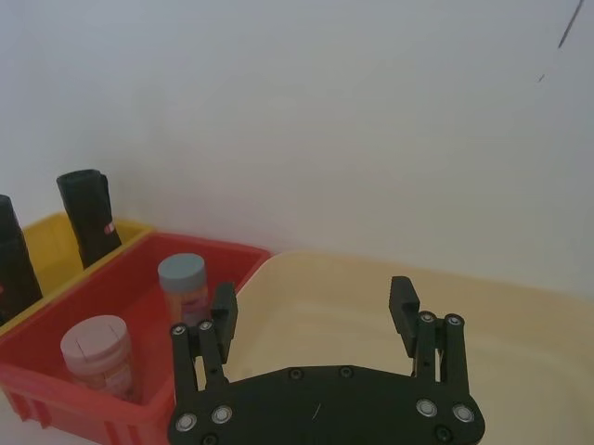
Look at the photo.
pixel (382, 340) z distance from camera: 40.4 centimeters
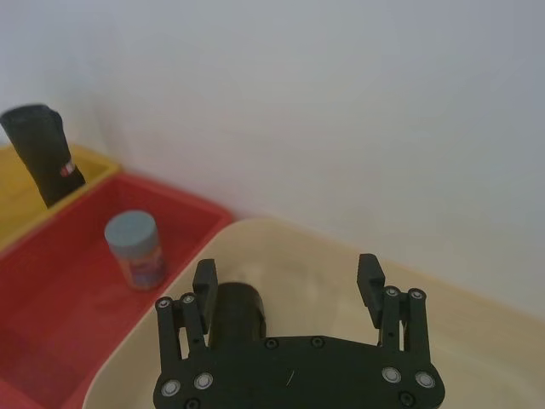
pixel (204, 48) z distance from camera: 29.4 centimeters
